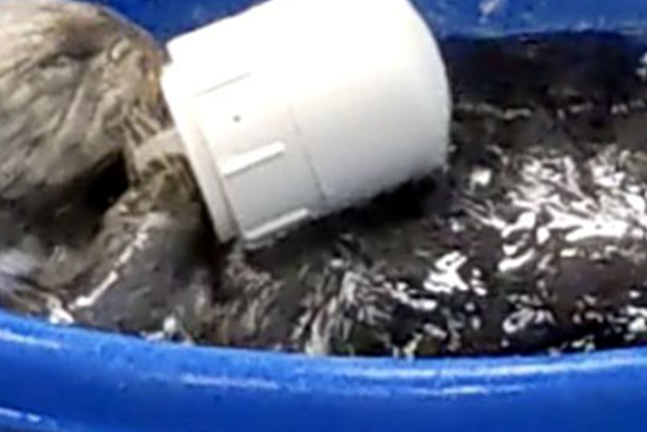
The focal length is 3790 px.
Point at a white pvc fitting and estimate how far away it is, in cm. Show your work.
Location: (309, 103)
Endpoints: (190, 158), (434, 45)
Span in pixels = sqrt((434 - 190)^2 + (158 - 45)^2) = 269 px
Actual span ≈ 12.5 cm
Depth = focal length * actual span / span in pixels = 3790 * 12.5 / 269 = 176.1 cm
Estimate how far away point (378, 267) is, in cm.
178.8
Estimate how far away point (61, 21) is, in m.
1.831
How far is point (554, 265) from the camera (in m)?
1.784
